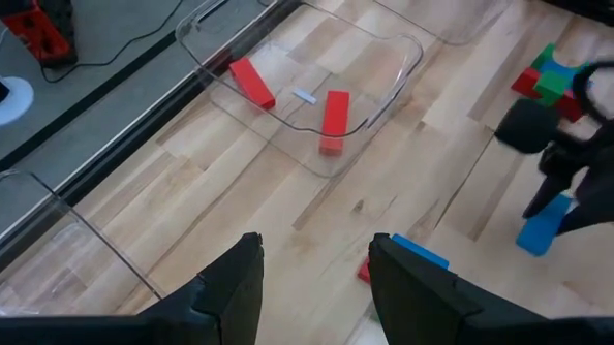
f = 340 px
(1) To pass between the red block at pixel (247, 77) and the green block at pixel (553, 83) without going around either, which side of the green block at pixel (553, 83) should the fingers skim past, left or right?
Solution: Left.
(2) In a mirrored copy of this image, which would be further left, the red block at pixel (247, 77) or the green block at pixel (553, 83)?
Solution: The green block.
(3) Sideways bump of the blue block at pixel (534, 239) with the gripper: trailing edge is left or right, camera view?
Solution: Left.
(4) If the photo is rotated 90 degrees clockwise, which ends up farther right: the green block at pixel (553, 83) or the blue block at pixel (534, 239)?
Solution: The green block.
